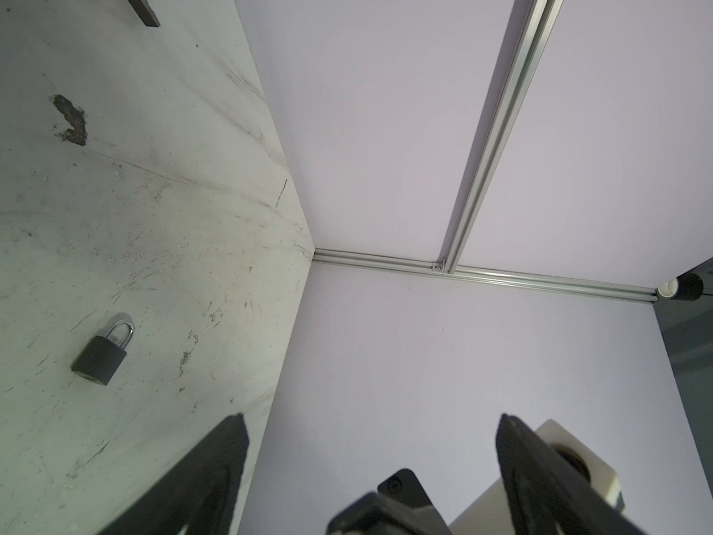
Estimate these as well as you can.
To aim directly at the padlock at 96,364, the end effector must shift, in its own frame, down.
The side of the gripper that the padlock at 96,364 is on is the left.
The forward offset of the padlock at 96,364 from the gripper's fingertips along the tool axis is 0.126 metres.
